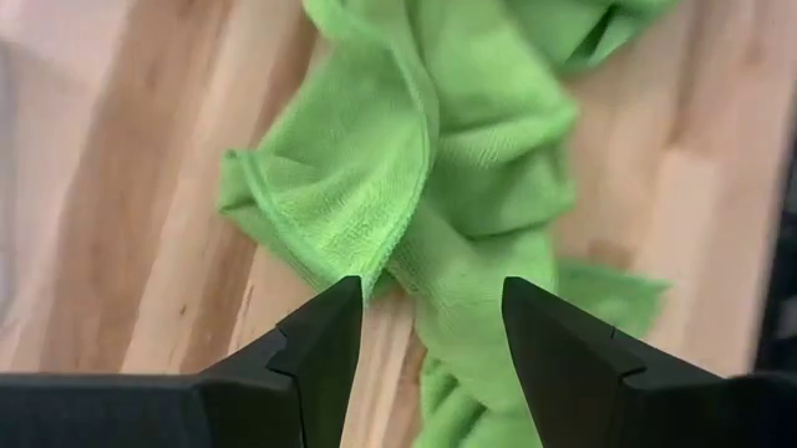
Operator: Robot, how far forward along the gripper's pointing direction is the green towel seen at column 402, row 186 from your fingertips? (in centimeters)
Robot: 5.7 centimeters
